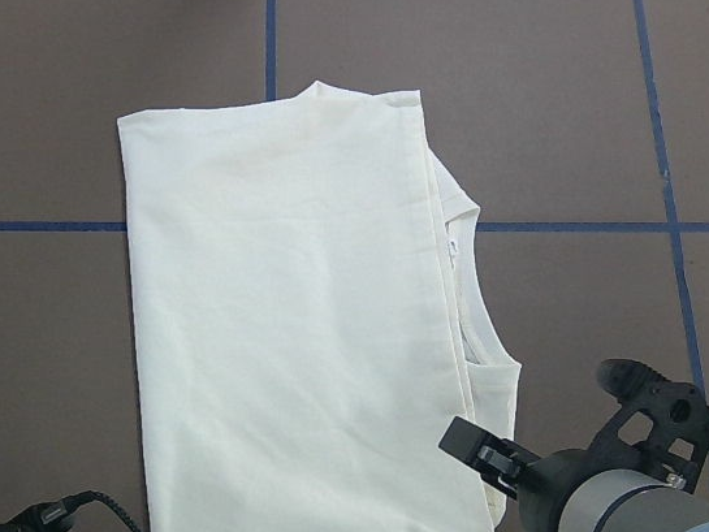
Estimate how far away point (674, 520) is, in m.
0.461
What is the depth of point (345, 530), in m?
0.771
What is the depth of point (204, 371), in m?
0.832
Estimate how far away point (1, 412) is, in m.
0.828
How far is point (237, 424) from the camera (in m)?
0.817
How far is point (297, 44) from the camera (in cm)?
97.8
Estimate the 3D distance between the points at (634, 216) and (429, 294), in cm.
22.8
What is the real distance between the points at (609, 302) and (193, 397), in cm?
40.7
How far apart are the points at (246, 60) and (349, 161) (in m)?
0.167
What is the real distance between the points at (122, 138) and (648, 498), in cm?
63.4
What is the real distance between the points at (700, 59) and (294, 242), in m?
0.490
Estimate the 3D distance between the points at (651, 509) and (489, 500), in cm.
31.3
